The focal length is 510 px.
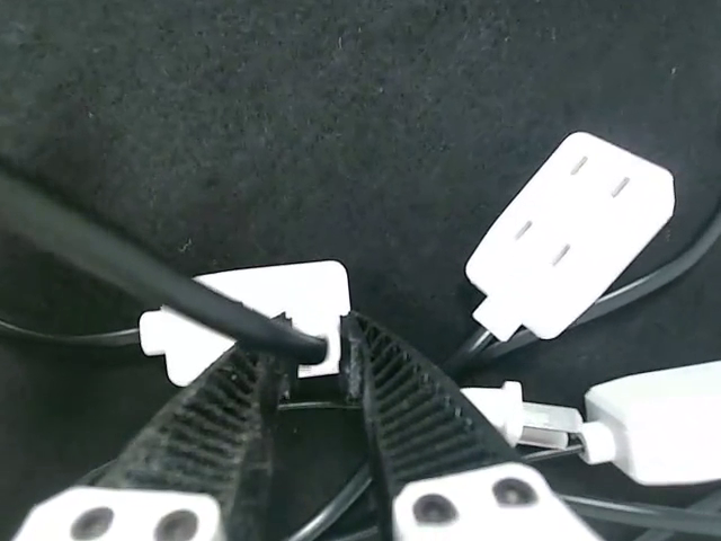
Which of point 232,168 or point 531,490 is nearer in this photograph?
point 531,490

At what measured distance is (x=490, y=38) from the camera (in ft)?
0.473

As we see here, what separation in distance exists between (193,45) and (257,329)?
0.089 meters

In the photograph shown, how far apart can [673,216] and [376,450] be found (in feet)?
0.370

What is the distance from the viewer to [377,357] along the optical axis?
0.115m

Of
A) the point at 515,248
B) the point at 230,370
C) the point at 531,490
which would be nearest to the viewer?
the point at 531,490

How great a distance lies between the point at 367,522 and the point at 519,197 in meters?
0.099

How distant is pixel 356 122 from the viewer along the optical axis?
144mm

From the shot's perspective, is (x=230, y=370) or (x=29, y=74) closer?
(x=230, y=370)

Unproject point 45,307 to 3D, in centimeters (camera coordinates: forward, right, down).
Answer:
(14.4, -8.6, 1.2)

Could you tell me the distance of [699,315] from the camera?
147 millimetres

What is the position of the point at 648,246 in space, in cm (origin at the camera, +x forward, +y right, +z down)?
(14.7, 8.4, -0.5)

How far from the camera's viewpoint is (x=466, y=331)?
0.146 m

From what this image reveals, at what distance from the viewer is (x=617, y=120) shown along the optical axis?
146mm

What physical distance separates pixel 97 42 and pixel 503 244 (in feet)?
0.405

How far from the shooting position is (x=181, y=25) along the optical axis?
0.468 ft

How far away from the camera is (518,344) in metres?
0.145

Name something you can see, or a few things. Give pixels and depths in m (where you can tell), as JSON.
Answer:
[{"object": "black cord", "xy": [100, 241]}, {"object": "small white block", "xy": [291, 290], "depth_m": 0.127}, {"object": "four-slot socket", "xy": [569, 232], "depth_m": 0.127}]
